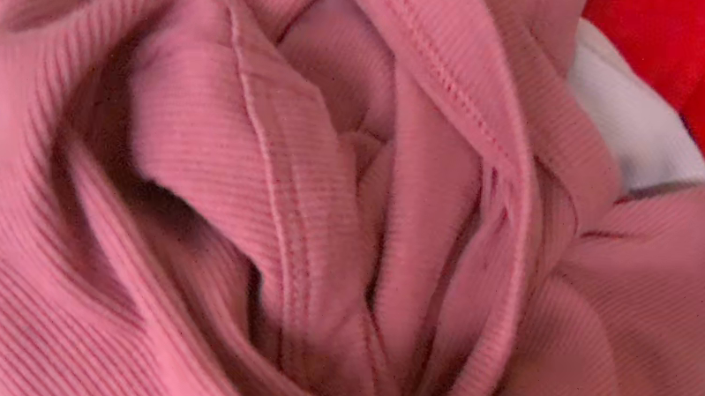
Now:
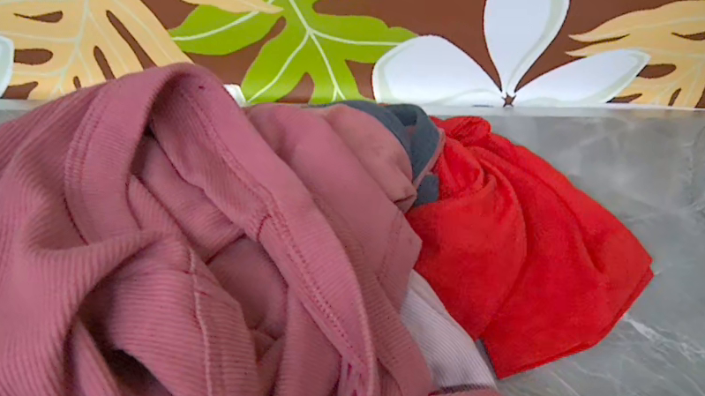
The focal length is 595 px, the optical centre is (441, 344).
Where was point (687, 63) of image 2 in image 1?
out of view
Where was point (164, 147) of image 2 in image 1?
out of view
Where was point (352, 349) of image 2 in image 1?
[496, 145]
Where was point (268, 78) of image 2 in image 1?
out of view
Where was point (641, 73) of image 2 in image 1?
out of view
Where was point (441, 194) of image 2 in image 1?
out of view
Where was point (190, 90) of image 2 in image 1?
out of view
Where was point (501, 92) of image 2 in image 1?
out of view
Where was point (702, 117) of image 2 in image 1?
out of view
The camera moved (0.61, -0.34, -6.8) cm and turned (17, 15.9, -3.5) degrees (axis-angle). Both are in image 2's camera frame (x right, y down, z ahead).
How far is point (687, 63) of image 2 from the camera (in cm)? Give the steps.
Same point in image 1: out of view, so can't triangulate
Depth by eye ≈ 50.4 cm
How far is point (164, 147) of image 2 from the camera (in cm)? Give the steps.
Same point in image 1: out of view, so can't triangulate
Depth by eye ≈ 24.0 cm
